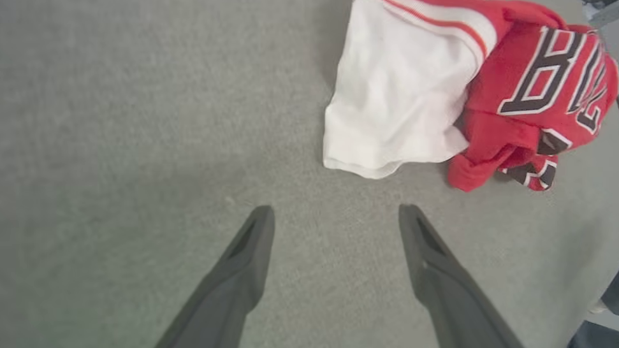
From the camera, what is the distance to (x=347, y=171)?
0.200m

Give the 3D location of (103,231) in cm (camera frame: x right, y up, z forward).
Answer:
(-9.0, -2.5, 14.7)

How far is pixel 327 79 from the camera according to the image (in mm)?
211

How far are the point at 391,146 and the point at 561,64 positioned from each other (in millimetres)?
120

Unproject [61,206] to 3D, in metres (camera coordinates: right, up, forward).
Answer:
(-0.106, -0.014, 0.142)

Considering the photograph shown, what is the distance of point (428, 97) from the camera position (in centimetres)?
19.6

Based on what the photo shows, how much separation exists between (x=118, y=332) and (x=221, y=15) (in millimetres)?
174

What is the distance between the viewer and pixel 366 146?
19.8cm

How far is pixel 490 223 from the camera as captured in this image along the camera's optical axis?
0.259 meters

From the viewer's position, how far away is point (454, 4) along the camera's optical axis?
0.597ft

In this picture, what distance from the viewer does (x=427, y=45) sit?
0.608 ft

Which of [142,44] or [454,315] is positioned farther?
[142,44]

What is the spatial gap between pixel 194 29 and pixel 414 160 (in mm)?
159

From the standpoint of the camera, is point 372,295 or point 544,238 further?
point 544,238

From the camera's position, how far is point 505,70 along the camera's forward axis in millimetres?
196

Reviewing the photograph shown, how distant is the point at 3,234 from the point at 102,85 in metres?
0.075

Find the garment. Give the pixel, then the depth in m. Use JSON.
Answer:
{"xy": [405, 95], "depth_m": 0.190}

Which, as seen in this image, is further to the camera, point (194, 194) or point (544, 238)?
point (544, 238)
